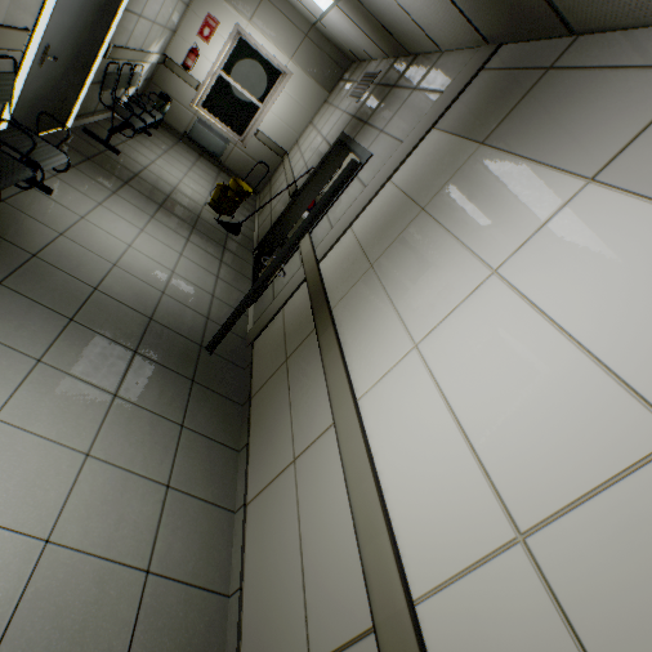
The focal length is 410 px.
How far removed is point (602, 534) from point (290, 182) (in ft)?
21.2

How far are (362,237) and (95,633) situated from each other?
289cm

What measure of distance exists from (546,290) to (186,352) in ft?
9.13

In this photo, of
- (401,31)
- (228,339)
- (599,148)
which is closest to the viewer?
(599,148)

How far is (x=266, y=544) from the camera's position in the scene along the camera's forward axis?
224cm

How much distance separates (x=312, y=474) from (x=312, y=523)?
263 millimetres

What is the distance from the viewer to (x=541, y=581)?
3.84ft

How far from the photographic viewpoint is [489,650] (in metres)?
1.18

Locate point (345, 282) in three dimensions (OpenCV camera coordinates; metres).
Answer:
(0.14, -0.33, 3.14)

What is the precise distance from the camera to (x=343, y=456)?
202 centimetres

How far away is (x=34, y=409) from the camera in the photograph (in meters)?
2.20

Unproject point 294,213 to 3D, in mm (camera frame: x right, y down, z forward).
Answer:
(-484, -1672, 6048)

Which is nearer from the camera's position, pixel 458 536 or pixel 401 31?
pixel 458 536

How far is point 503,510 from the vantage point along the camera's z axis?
1.35m

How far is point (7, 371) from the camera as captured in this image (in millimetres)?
2244

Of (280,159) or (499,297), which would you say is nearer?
(499,297)

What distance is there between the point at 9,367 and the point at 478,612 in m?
2.57

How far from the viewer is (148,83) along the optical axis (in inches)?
309

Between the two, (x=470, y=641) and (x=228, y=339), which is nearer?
(x=470, y=641)

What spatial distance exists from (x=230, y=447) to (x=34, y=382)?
136cm

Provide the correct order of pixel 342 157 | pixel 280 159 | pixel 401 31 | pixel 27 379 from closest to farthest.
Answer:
pixel 27 379 → pixel 401 31 → pixel 342 157 → pixel 280 159

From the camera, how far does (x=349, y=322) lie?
2.77 m

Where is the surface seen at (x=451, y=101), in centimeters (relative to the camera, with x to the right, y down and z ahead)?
(96, -174, 325)
